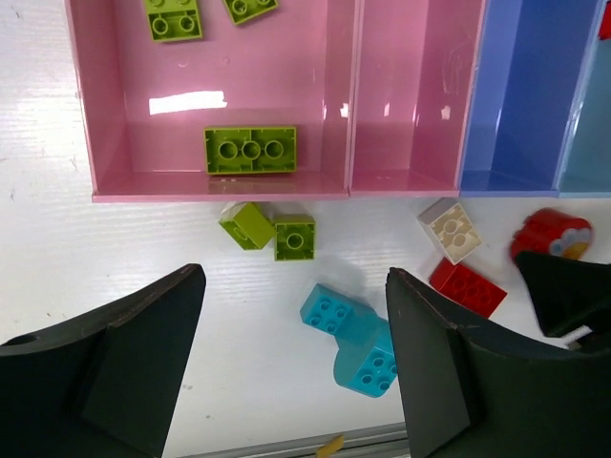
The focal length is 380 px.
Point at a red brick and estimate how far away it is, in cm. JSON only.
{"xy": [468, 286], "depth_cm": 33.2}
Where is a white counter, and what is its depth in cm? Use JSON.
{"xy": [142, 248], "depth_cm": 29.6}
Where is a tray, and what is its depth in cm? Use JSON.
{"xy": [220, 188], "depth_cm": 23.1}
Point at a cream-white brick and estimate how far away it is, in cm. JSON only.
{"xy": [451, 229], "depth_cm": 31.1}
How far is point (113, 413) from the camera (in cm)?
8.3
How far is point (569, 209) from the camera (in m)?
0.35
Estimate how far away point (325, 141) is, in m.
0.28
